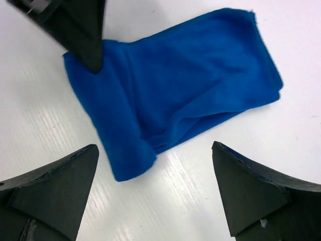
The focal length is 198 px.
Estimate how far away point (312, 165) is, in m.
0.295
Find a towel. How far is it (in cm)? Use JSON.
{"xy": [175, 90], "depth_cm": 26.5}
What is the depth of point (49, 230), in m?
0.085
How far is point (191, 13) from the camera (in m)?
0.277
